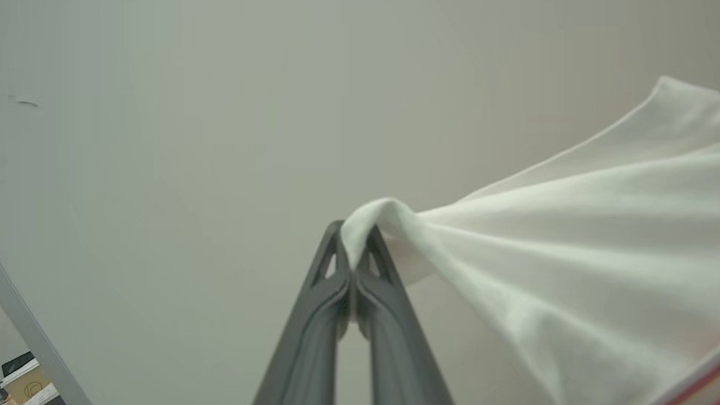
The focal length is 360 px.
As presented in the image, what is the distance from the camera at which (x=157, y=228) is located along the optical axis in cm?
30.5

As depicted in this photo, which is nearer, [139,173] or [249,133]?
[139,173]

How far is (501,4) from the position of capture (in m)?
0.378

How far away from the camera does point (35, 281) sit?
26.7 cm

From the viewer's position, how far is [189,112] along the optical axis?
0.316 m

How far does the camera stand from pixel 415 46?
14.26 inches

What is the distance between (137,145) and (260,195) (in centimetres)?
11.5

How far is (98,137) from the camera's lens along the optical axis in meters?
0.281

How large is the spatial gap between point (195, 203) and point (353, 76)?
0.194 meters

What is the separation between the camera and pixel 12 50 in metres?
0.315

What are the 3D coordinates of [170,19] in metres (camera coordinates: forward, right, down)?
(0.296, -0.162, -0.158)

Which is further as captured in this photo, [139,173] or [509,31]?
[509,31]

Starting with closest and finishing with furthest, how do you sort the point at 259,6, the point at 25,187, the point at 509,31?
the point at 25,187 < the point at 259,6 < the point at 509,31

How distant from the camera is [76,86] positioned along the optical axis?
280mm

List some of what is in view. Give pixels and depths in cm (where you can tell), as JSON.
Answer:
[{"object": "pale wall", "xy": [161, 124], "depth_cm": 30.0}, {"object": "T-shirt", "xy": [609, 263]}]

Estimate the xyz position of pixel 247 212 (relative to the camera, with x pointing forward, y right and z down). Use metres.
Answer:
(0.349, -0.112, 0.009)

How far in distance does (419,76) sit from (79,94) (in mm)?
307

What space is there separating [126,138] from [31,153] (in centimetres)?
8.2
